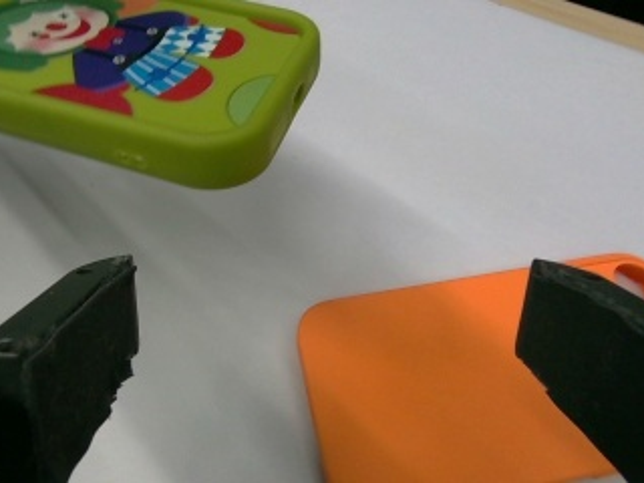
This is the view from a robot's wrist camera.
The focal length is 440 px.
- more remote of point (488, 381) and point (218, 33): point (488, 381)
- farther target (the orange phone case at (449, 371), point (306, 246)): point (306, 246)
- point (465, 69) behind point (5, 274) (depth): 11cm
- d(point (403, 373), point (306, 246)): 7cm
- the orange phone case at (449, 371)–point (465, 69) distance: 22cm
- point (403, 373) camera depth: 16cm
